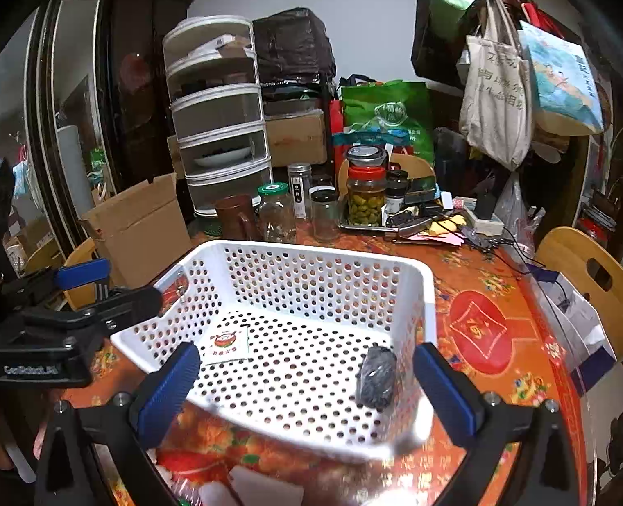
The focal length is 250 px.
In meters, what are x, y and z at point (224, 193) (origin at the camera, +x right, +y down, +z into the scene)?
(-0.215, -0.151, 0.586)

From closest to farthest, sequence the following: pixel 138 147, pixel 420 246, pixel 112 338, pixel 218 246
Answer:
pixel 112 338, pixel 218 246, pixel 420 246, pixel 138 147

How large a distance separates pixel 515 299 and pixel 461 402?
1.436 ft

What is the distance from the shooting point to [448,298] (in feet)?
1.23

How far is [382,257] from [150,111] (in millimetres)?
1273

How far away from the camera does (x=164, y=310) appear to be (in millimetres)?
274

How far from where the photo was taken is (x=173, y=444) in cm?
20.0

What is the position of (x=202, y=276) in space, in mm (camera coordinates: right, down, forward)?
(-157, 32, 338)

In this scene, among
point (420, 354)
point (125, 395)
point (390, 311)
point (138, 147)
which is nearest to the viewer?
point (125, 395)

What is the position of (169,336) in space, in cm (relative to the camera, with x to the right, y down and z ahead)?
(-18.5, 10.5, 27.6)

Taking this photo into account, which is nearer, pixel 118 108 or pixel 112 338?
pixel 112 338

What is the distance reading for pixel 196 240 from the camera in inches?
25.04

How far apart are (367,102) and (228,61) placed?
2.144 feet

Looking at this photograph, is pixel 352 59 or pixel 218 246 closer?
pixel 218 246

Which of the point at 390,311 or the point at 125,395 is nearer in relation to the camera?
the point at 125,395

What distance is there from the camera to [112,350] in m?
0.32

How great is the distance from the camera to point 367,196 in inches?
21.89

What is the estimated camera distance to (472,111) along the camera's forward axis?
550 mm

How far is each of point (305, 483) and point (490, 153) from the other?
2.851ft

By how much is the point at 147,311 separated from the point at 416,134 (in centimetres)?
106.2

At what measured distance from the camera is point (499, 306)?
343 mm

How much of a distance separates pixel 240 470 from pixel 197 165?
65.7cm

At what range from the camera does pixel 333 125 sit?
3.194ft
